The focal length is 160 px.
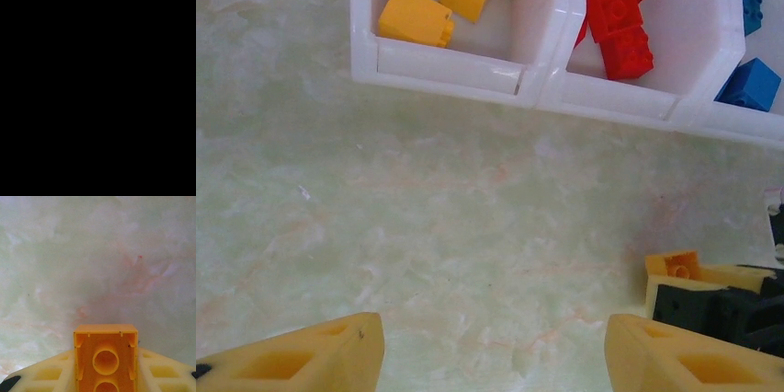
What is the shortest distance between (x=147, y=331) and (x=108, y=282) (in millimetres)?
43

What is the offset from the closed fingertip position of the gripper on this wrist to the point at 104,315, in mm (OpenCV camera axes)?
(0, -22, 17)

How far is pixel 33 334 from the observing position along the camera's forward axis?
112 millimetres

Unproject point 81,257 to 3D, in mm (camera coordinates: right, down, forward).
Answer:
(-12, -26, 112)

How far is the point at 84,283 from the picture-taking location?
0.364 ft

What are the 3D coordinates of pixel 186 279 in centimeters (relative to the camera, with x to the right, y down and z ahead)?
(6.1, -1.0, 10.6)

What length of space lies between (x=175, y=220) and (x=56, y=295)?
9.8 cm

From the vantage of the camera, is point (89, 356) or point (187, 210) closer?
point (89, 356)

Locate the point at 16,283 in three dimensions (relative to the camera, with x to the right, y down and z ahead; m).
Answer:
(-0.058, -0.008, 0.114)

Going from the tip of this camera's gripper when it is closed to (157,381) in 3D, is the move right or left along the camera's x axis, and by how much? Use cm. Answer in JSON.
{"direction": "right", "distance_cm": 1.7}

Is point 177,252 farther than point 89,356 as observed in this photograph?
Yes

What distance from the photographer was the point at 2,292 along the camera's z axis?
11.5 centimetres

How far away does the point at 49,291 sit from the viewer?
0.112m

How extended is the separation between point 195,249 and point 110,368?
95 mm

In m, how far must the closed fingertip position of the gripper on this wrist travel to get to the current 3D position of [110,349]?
0.018

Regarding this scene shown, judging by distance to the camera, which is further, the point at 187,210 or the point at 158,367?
the point at 187,210

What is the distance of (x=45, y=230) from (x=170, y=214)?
0.089 m

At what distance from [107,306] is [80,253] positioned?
0.042 meters

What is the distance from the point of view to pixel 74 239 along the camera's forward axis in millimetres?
112

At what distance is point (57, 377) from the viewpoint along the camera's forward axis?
7.1 cm

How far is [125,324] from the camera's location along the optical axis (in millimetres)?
105

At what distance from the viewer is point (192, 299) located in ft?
0.347

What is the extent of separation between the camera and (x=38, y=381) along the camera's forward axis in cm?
6.0

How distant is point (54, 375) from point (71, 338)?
40mm

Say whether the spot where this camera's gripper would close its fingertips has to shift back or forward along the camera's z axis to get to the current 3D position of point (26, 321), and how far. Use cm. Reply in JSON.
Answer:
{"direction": "forward", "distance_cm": 2.0}
